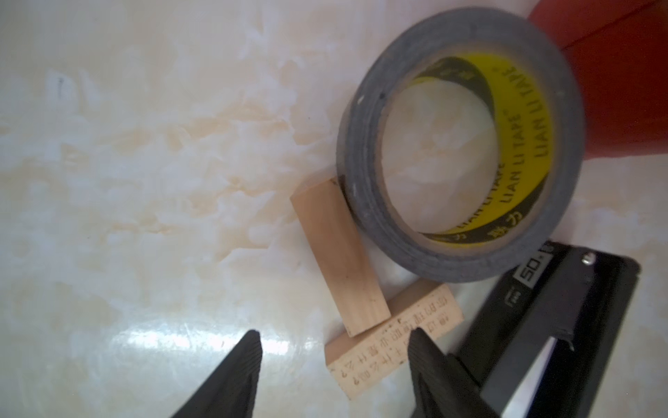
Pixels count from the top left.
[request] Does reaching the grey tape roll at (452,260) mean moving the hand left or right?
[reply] right
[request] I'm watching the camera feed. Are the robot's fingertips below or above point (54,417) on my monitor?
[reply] above
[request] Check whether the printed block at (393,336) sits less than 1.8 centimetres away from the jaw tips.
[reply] no
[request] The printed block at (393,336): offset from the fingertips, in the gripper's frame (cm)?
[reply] right by 3.2 centimetres, down by 2.3 centimetres and forward by 2.0 centimetres
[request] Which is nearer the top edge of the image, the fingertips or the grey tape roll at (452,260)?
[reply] the grey tape roll at (452,260)
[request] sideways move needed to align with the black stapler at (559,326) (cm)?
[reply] right by 11.8 centimetres
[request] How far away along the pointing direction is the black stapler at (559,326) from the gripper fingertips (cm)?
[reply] ~2.2 centimetres
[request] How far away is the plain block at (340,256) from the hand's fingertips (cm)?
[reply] ~3.6 centimetres
